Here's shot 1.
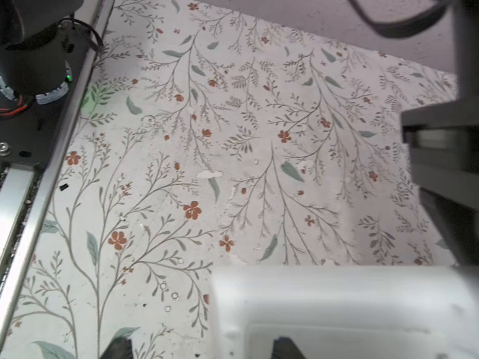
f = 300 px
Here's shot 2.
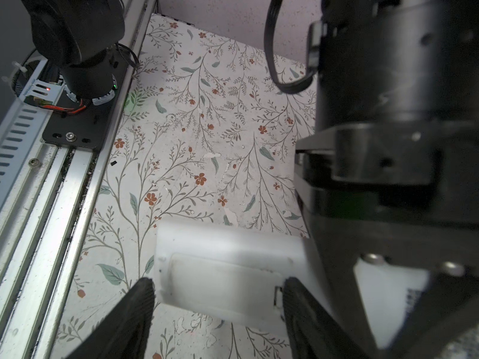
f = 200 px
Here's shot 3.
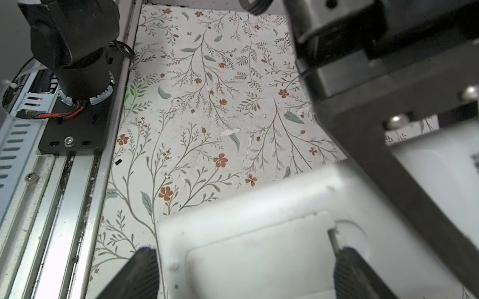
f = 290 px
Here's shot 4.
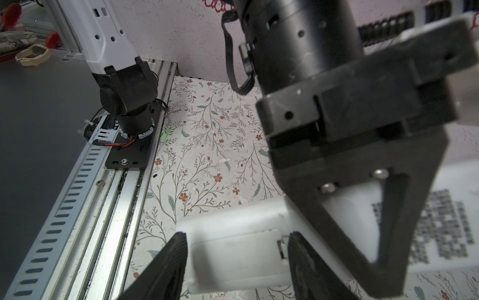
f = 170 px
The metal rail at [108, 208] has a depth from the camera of 11.0in.
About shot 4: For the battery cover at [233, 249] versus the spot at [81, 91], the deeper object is the spot at [81, 91].
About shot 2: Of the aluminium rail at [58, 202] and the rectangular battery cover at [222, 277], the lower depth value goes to the rectangular battery cover.
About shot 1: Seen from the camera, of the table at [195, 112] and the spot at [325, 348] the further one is the table at [195, 112].
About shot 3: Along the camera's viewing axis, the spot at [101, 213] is 12.9in out.
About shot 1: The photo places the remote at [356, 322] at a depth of 3.8in.
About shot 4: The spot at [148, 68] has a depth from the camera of 11.4in.
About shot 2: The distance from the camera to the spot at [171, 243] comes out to 4.3in.
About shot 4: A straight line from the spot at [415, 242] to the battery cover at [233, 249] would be 3.7in long.
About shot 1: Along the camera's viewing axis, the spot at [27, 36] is 8.2in out.
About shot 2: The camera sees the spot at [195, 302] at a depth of 4.3in.
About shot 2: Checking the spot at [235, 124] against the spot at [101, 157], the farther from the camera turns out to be the spot at [235, 124].
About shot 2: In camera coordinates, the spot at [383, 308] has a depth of 3.7in.
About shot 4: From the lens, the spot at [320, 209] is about 3.1in away.
